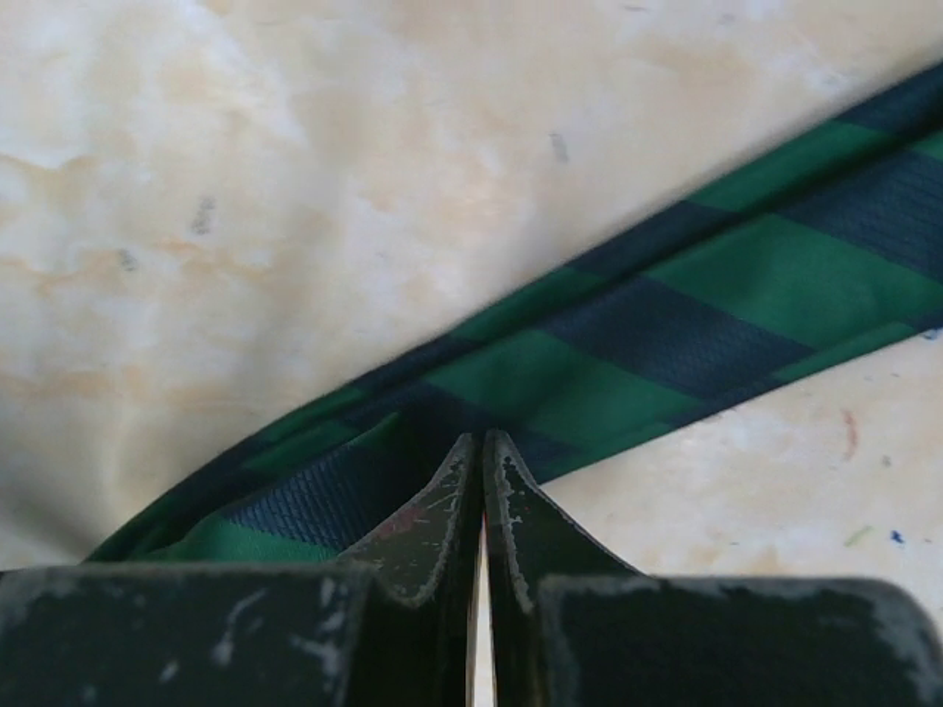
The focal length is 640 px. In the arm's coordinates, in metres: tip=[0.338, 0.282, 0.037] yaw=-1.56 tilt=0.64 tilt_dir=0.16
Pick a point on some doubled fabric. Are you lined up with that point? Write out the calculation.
Doubled fabric: at (931, 206)
Where the gripper would land if lowered vertically: (494, 418)
Gap right in the picture ≈ 0.094 m
Gap up in the picture ≈ 0.055 m
Picture right, in the arm's axes = (cos(yaw), sin(yaw)) = (cos(-1.56), sin(-1.56)) = (0.011, -1.000)
Picture up, in the arm's axes = (-sin(yaw), cos(yaw)) = (1.000, 0.011)
Move = gap right · picture right + gap up · picture up = 0.094 · (0.011, -1.000) + 0.055 · (1.000, 0.011) = (0.056, -0.093) m
New position = tip + move = (0.338, 0.282) + (0.056, -0.093) = (0.394, 0.189) m
Distance to move = √(0.056² + (-0.093)²) = 0.109 m
Lined up (within 0.02 m)? 0.109 ≥ 0.02, so no
